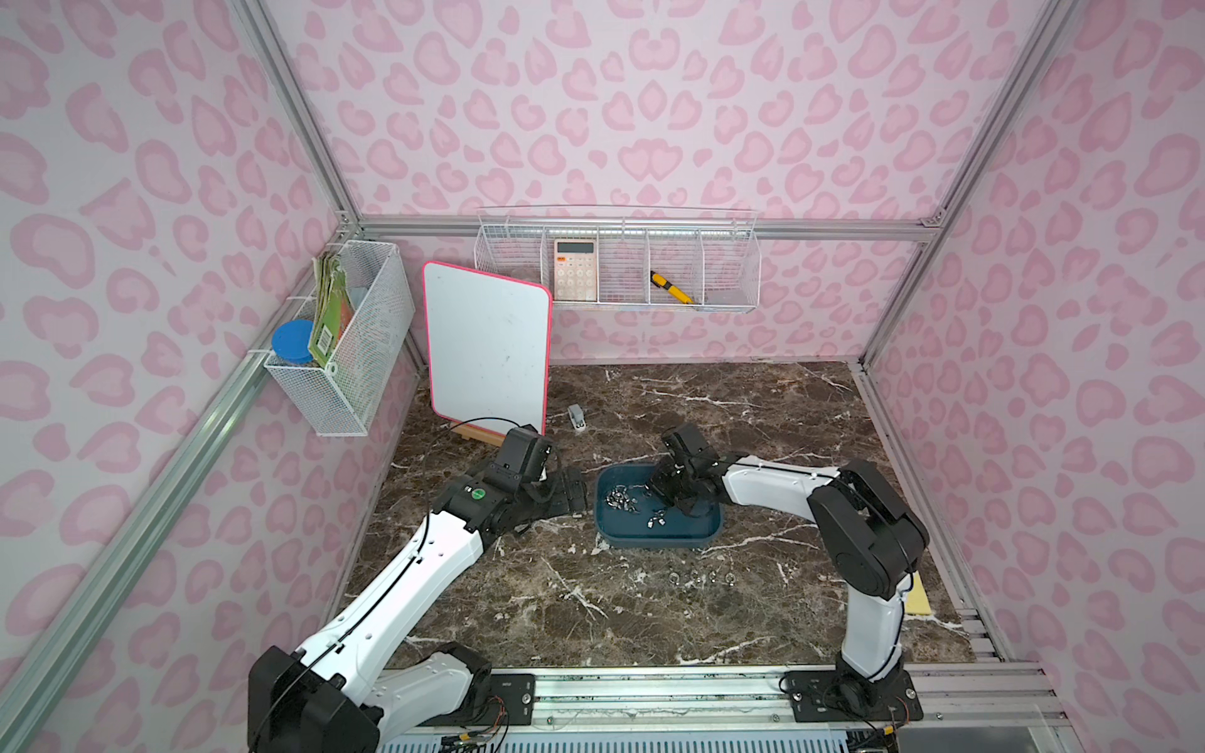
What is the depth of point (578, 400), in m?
1.159
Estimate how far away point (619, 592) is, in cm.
86.1
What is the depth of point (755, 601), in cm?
84.7
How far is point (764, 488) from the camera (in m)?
0.635
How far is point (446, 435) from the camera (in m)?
1.090
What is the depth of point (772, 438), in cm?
107.9
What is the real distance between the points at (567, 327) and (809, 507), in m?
0.806
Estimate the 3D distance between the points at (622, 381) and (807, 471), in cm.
65.6
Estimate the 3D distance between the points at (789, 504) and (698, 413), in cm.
53.5
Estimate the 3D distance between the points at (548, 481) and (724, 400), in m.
0.591
